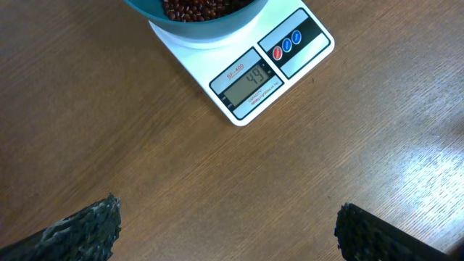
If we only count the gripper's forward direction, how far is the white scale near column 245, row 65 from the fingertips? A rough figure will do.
20 centimeters

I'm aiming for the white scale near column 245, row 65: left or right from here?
right

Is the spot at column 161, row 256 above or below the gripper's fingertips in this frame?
below

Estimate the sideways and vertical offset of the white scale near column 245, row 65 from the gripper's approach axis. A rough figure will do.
1 centimeter right, 2 centimeters up

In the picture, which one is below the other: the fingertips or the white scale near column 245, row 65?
the fingertips

